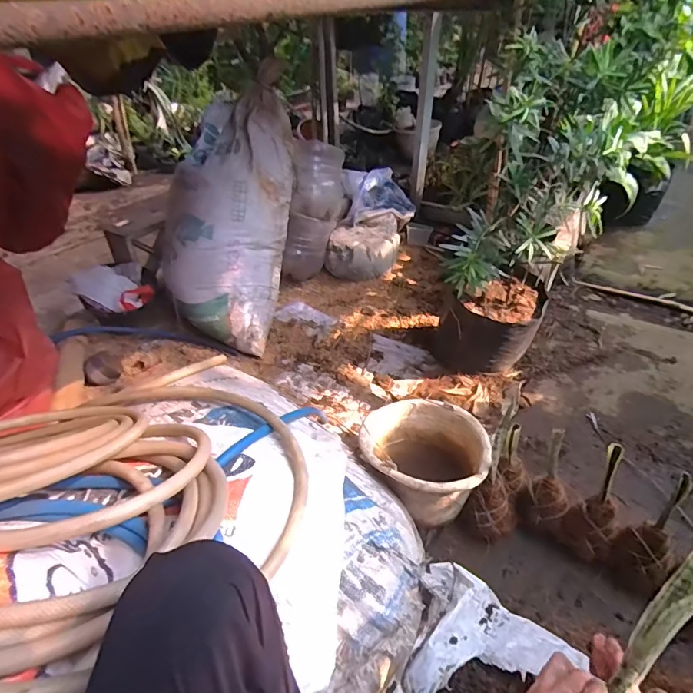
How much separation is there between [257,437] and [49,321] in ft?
3.664

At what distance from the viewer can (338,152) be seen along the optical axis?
1484mm

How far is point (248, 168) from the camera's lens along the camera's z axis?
3.893 ft

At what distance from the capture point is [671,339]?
4.087 feet

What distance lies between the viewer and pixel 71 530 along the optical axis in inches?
17.27

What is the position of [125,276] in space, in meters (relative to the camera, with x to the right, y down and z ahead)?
(-0.689, -0.219, 1.379)

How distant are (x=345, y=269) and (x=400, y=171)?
1.227m

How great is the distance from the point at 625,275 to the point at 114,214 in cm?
218.2

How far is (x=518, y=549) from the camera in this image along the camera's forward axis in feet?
2.656

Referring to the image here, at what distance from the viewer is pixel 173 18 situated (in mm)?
339

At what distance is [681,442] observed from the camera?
980 mm

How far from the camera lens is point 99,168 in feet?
7.374

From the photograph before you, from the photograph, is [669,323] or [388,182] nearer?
[669,323]

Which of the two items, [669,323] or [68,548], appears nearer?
[68,548]

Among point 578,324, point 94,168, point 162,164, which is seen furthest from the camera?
point 162,164

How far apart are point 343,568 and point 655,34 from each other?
2720 mm

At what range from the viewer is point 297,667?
511 millimetres

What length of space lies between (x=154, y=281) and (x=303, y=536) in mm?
1156

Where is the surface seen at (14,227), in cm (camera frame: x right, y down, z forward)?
(-78.3, -28.0, 104.5)

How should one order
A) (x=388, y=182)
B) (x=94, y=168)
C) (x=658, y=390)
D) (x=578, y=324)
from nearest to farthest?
(x=658, y=390)
(x=578, y=324)
(x=388, y=182)
(x=94, y=168)

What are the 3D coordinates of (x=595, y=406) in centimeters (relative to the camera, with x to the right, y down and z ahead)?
(60.4, 14.6, 107.2)

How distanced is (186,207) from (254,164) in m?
0.217

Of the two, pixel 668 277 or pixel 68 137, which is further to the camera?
pixel 668 277
